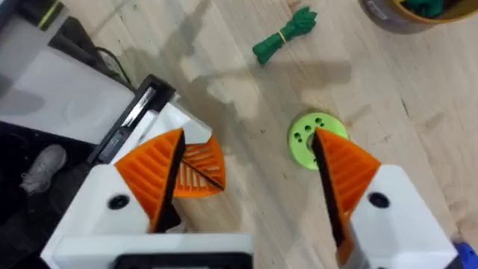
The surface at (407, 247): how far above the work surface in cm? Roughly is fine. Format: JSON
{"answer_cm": 36}
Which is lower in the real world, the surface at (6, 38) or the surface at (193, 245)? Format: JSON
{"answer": "surface at (6, 38)"}
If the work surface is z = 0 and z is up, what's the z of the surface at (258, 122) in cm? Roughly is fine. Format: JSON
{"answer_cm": 0}
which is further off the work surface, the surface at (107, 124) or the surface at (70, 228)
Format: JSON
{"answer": "surface at (70, 228)"}
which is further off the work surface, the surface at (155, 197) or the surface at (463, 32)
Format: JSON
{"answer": "surface at (155, 197)"}
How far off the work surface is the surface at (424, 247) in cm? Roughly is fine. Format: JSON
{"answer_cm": 36}
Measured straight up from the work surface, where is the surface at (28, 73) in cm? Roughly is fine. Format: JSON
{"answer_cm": 27}
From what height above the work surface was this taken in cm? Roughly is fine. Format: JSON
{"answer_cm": 43}
